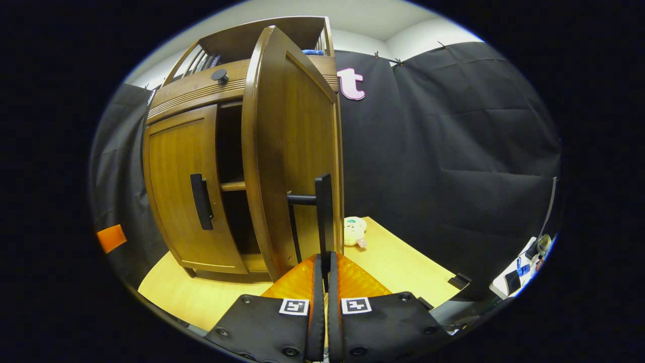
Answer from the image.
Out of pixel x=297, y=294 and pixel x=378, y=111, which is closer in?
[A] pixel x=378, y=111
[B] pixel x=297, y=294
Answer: B
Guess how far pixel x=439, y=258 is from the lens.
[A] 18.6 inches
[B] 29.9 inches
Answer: B
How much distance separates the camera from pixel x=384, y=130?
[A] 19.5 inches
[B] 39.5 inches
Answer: B
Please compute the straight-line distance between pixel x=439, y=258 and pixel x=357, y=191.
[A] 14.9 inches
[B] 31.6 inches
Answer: B
